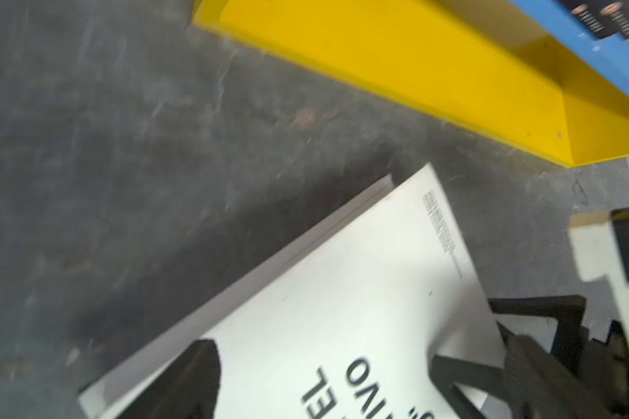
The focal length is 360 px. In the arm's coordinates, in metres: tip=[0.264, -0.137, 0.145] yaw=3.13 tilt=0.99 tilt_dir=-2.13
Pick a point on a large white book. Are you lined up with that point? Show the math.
Large white book: pixel (329, 328)
Where the gripper would land if it went straight down: (228, 333)
Gap right in the picture ≈ 0.054 m
Gap up in the picture ≈ -0.001 m
Picture right, in the arm's axes = (cos(yaw), sin(yaw)) = (cos(3.13), sin(3.13)) = (-1.000, 0.012)
Picture up, in the arm's axes = (-sin(yaw), cos(yaw)) = (-0.012, -1.000)
Move = gap right × picture right + gap up × picture up = 0.054 × (-1.000, 0.012) + (-0.001) × (-0.012, -1.000) = (-0.054, 0.002) m
Goal = tip + move = (0.264, -0.137) + (-0.054, 0.002) = (0.210, -0.135) m
Length of the move = √((-0.054)² + 0.002²) = 0.054 m
Lined up (within 0.02 m)? 0.054 ≥ 0.02, so no
